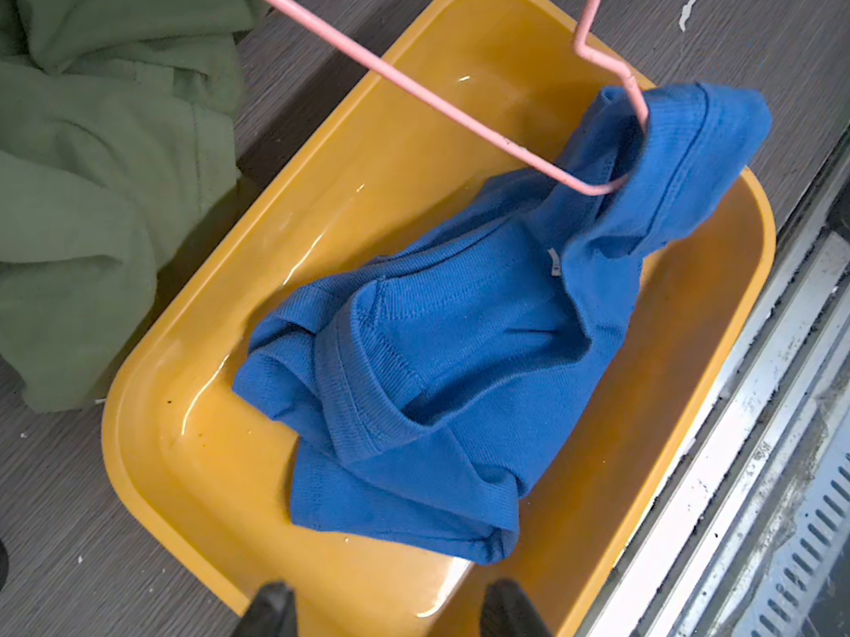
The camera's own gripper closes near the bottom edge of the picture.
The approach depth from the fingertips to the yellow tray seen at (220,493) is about 0.18 m.
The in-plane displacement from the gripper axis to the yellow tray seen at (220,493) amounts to 0.09 m to the left and 0.16 m down.
